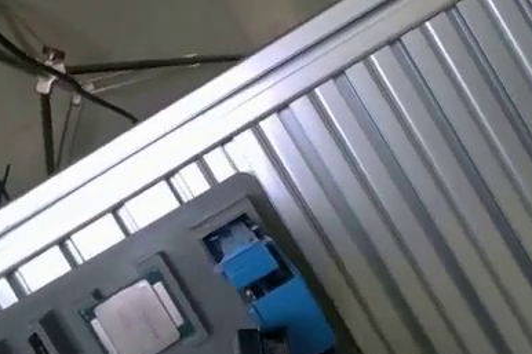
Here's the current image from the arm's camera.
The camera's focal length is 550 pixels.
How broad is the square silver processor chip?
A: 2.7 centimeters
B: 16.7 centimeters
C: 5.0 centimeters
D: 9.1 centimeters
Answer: C
